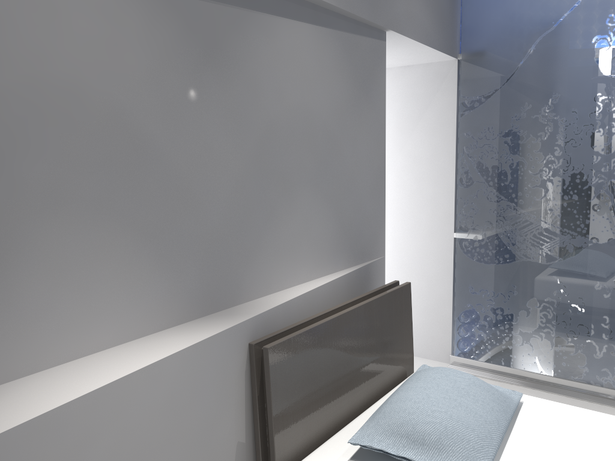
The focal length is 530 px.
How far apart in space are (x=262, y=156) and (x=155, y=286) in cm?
62

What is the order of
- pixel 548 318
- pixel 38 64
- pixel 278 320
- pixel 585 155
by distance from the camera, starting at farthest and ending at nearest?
pixel 548 318 > pixel 585 155 > pixel 278 320 > pixel 38 64

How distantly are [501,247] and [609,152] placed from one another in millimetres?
799

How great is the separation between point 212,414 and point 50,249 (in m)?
0.66

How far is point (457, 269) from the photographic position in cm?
348

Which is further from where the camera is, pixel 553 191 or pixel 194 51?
pixel 553 191

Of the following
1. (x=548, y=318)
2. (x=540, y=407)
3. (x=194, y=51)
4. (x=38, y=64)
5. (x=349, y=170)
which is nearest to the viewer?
(x=38, y=64)

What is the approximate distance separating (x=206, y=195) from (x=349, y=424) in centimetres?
99

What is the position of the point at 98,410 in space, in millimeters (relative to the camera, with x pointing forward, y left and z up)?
(1193, 469, -404)

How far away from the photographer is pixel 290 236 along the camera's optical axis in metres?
2.06

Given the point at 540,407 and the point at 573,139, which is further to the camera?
the point at 573,139

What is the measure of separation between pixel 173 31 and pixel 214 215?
57cm

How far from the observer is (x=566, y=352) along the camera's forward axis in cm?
315

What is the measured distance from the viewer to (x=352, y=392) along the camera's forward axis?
206 cm

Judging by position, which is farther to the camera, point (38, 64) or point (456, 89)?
point (456, 89)

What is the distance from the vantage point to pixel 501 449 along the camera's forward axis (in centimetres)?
178

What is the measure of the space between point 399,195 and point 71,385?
9.20ft

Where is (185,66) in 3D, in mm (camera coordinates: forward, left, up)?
(1586, 364, 487)

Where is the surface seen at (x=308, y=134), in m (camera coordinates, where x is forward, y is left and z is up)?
(2.11, 0.00, 0.38)

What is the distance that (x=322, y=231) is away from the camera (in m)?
2.24

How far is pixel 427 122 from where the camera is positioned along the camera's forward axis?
11.5 feet

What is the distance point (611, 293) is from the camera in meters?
2.97

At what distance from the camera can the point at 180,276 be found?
5.33 ft
